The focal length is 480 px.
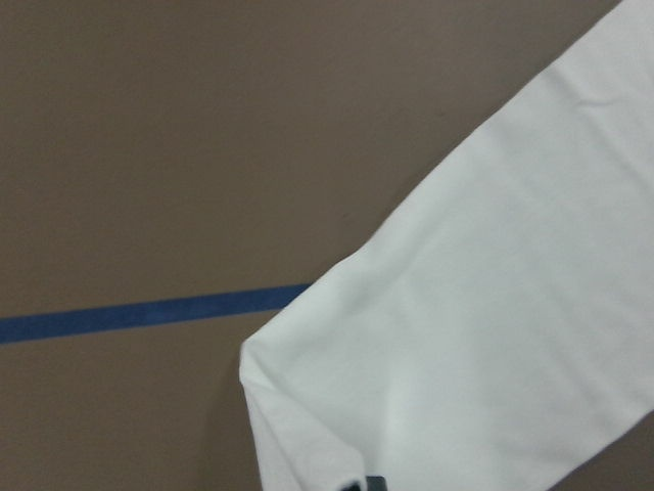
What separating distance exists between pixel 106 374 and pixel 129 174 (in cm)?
9.0

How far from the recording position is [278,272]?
0.754ft

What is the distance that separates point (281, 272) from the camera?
0.755 ft

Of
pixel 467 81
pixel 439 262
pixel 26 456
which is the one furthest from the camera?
pixel 467 81

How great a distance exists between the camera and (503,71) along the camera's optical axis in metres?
0.27

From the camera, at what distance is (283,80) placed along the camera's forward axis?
0.799 ft

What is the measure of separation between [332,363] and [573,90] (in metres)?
0.21

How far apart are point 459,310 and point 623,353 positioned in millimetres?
104

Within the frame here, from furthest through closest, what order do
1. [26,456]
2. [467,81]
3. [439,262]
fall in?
[467,81] > [439,262] > [26,456]

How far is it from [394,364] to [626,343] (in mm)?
140

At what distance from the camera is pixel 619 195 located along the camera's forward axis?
276 millimetres

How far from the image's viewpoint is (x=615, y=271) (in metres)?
0.27

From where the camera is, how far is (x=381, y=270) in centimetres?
23.6

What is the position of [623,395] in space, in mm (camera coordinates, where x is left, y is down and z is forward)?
(-164, 81, 262)

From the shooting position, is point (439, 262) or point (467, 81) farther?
point (467, 81)

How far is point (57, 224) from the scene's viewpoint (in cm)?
21.1

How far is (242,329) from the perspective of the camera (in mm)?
219

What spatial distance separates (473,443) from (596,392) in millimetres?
79

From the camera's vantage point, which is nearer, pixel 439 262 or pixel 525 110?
pixel 439 262

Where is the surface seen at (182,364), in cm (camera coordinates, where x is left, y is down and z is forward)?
(6.5, 5.2, 21.2)

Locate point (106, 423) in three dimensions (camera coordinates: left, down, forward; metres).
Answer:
(0.094, 0.075, 0.202)

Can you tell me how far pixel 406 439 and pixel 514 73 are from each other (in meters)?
0.21
